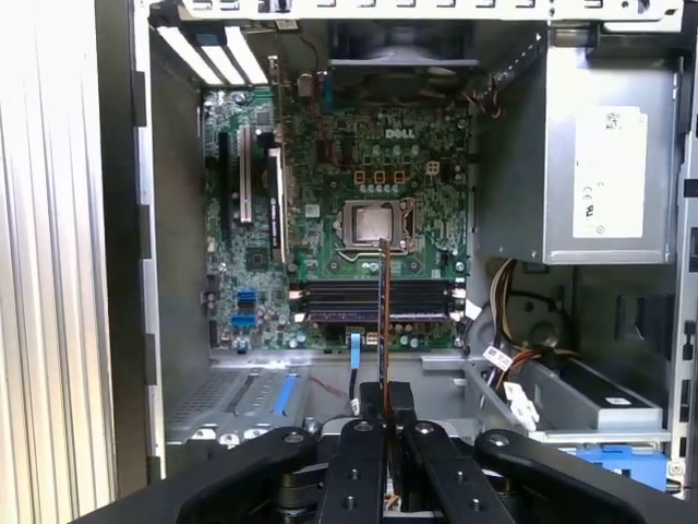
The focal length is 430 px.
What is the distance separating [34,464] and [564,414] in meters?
0.507

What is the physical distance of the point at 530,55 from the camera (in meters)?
0.275

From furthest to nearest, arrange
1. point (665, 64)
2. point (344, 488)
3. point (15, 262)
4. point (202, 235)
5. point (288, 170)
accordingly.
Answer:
point (15, 262), point (202, 235), point (288, 170), point (665, 64), point (344, 488)

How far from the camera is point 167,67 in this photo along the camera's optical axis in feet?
1.074

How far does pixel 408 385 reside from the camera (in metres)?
0.160

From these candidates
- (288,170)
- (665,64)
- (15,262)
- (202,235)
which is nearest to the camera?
(665,64)

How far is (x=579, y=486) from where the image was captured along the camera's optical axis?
0.090 m

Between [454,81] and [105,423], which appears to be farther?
[105,423]

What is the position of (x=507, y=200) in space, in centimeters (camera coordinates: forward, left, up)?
(32.4, -11.9, 5.0)

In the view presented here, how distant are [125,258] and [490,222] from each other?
278 mm

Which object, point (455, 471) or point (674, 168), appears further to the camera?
point (674, 168)

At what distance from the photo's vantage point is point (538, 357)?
372 millimetres

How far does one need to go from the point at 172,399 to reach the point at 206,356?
3.43 inches

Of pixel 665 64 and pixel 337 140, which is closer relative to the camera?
pixel 665 64

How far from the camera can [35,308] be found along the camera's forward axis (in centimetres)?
42.6

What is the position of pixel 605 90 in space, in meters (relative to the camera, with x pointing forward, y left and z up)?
(0.255, -0.153, 0.105)

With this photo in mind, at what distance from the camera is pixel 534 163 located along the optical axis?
0.898ft

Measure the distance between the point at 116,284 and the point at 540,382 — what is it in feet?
1.058

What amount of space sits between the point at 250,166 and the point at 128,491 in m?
0.265

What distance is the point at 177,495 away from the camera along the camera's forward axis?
8.3 centimetres

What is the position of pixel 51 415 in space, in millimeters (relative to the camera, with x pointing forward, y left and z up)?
(434, 304, -151)

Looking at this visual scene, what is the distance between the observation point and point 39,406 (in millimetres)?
434

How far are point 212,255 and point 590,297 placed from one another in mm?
347
